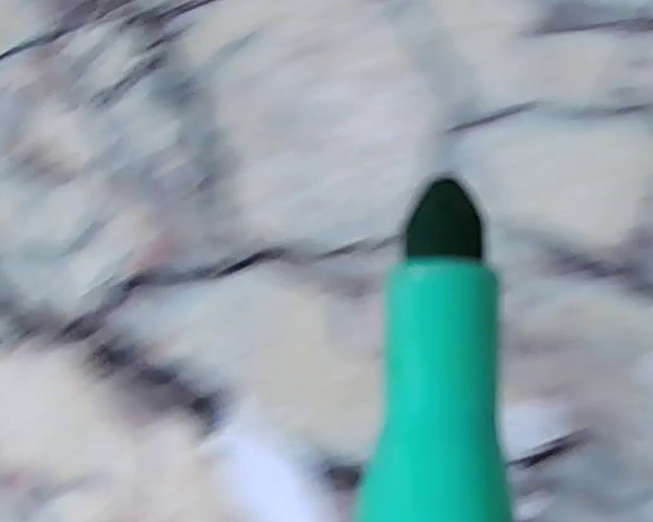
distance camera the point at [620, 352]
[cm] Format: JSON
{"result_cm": 19.0}
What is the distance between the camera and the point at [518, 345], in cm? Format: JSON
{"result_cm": 20.2}
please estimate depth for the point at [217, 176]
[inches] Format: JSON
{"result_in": 10.6}
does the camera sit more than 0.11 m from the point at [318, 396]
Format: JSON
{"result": true}
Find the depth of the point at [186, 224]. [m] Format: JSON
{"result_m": 0.266}
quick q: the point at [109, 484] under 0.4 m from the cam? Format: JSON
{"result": true}
